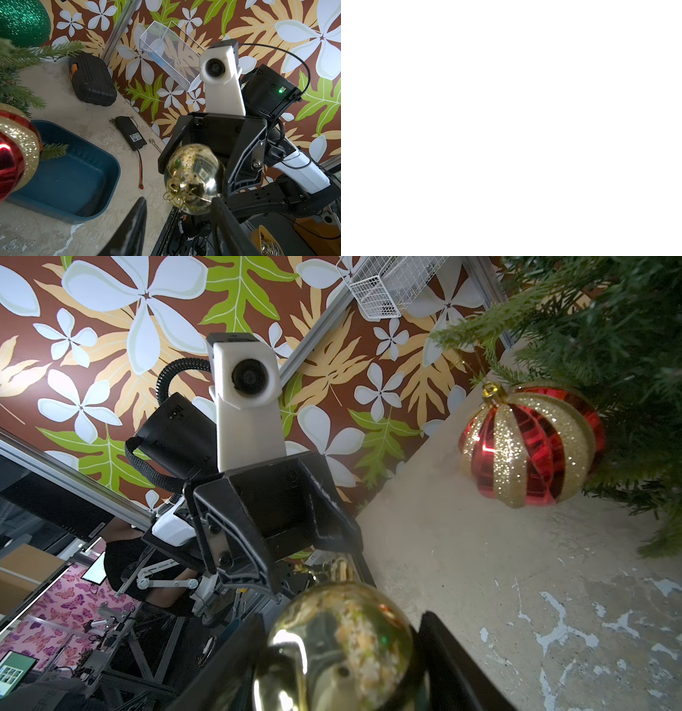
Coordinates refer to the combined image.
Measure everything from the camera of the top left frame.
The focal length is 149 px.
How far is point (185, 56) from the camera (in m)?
0.665
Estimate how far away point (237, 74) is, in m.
0.164
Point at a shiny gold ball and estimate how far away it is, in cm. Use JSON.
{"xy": [193, 181], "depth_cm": 11.1}
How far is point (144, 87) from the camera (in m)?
0.783
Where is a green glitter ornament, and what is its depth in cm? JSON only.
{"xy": [13, 15], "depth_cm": 14.1}
